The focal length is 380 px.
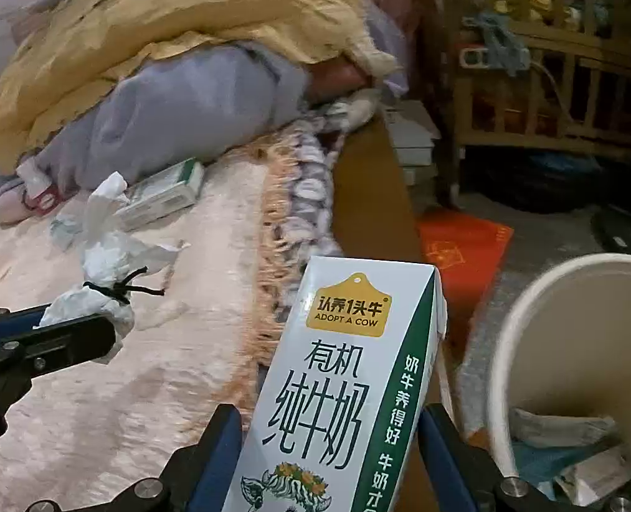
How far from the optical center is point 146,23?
366mm

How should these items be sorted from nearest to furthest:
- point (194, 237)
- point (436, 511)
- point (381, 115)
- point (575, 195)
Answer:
1. point (436, 511)
2. point (194, 237)
3. point (381, 115)
4. point (575, 195)

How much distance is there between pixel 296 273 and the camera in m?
0.264

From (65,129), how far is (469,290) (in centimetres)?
73.1

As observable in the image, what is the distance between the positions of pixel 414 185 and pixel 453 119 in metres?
0.245

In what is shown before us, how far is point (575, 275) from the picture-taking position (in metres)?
0.233

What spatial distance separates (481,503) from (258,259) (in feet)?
0.774

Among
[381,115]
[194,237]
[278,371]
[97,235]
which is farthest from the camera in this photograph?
[381,115]

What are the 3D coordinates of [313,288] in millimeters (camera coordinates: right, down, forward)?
(-1, 11, 129)

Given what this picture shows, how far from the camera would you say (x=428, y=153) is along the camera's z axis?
1.010 metres

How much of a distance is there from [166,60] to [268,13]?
0.121 metres

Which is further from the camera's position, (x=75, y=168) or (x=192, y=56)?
(x=75, y=168)

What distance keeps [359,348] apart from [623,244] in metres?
1.055

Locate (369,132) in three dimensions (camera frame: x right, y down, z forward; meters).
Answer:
(0.064, -0.150, 0.445)

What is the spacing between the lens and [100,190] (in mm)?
164

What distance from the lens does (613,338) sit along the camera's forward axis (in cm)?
25.6

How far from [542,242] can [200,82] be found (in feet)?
2.943

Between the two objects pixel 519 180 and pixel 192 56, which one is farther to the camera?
pixel 519 180

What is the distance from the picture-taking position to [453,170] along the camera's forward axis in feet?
3.195

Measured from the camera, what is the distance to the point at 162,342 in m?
0.243

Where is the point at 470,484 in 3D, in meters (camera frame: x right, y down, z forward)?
(0.035, 0.050, 0.070)

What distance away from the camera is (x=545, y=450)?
0.306 m

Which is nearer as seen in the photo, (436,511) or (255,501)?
(255,501)
